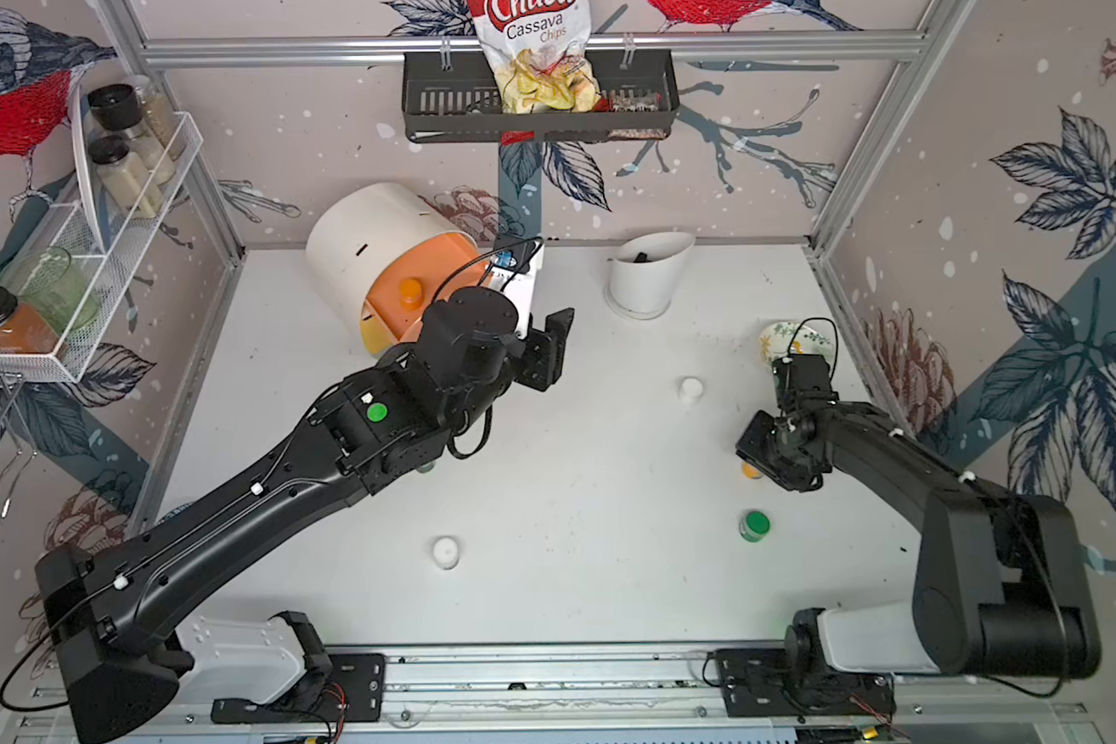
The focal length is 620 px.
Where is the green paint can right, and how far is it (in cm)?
(755, 525), 84.1 cm
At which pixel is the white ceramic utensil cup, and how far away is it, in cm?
(642, 273), 106.2 cm
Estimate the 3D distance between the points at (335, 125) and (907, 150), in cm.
96.7
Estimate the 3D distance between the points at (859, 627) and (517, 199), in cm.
85.6
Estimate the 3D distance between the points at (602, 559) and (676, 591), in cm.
10.6
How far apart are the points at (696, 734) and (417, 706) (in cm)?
32.8
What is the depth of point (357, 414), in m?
0.47
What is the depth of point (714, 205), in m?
1.23
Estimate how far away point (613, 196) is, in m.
1.21
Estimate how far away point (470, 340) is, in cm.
45.7
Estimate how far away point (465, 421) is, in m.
0.51
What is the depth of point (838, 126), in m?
1.11
